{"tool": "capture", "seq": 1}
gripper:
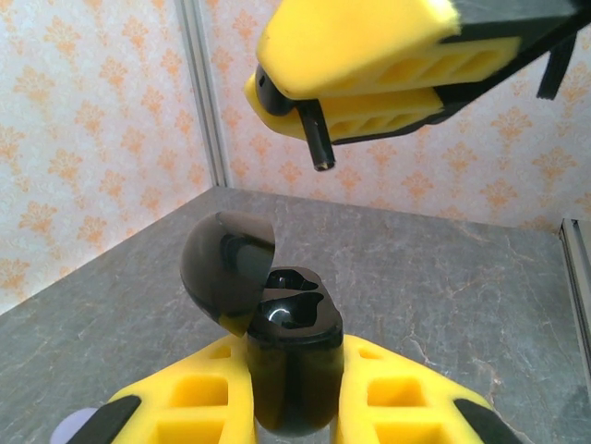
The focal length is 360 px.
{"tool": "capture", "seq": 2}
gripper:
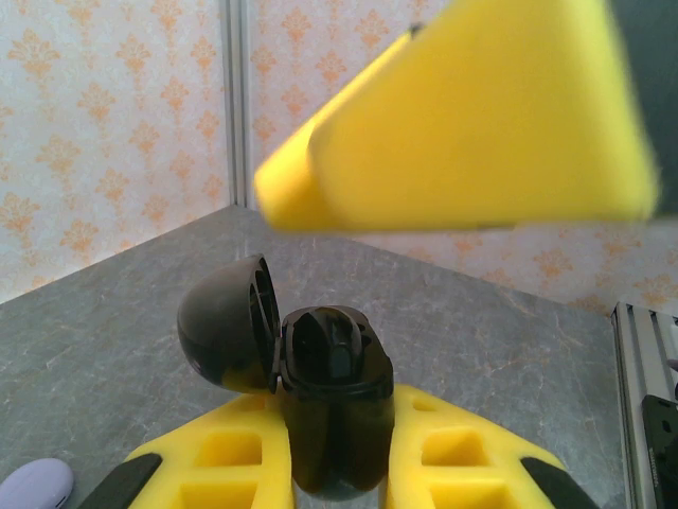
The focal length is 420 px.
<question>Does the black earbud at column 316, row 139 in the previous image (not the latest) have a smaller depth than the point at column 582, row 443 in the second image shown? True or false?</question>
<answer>true</answer>
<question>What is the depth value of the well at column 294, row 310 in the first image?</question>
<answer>0.079 m</answer>
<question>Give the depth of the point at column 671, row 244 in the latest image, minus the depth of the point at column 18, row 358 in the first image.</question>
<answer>0.133 m</answer>
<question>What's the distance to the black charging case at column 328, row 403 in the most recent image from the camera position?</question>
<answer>0.066 m</answer>
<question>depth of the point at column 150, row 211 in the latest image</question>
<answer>0.730 m</answer>
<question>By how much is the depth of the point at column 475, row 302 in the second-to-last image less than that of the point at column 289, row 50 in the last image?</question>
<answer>0.281 m</answer>
